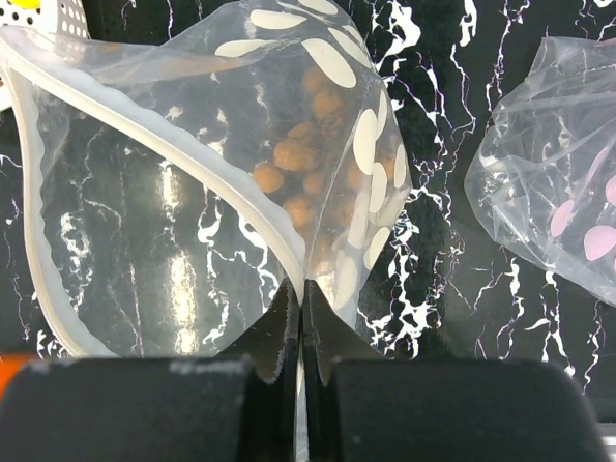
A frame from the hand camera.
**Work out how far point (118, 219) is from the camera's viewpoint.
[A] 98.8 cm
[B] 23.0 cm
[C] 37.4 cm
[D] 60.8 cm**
C

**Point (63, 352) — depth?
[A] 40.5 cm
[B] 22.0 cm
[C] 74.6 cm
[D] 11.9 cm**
A

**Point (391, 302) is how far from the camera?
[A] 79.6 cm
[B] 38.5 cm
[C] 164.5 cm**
B

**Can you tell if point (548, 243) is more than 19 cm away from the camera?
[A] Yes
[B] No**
A

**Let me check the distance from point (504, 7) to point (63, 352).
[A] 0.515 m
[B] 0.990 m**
A

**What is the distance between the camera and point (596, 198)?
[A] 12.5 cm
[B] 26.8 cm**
B

